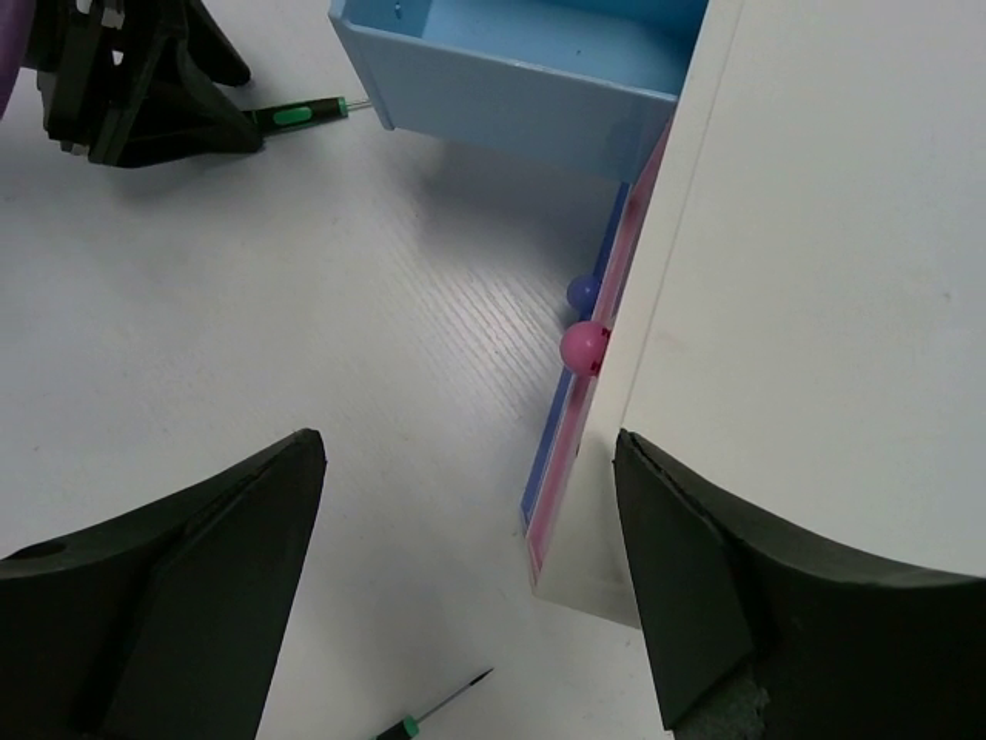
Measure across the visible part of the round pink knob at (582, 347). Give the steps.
Physical size ≈ 1.8 cm
Edges: (575, 374), (590, 322)
Size in the image = sqrt((590 - 575)^2 + (374 - 322)^2) = 54 px
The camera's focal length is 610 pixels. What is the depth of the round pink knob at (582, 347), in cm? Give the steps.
Distance = focal length * physical size / size in the image = 610 * 1.8 / 54 = 20.3 cm
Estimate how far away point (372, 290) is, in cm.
33.1
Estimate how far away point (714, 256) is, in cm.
16.9
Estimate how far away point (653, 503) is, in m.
0.114
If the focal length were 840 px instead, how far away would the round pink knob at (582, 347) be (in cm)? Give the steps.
Distance = focal length * physical size / size in the image = 840 * 1.8 / 54 = 28.0 cm
